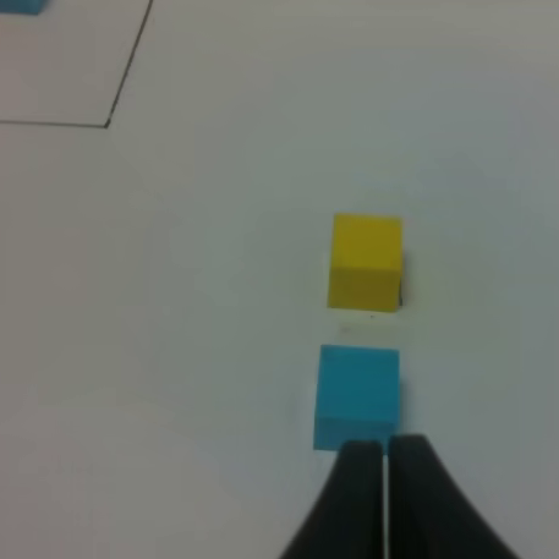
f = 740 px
**How far are the gripper fingertips from the yellow cube located at (363,263) in centimetres? Round it. Digits only.**
29

**The blue cube located at (357,398) — how far ahead of the fingertips along the approach axis in centimetres? Round it. Digits only.**
21

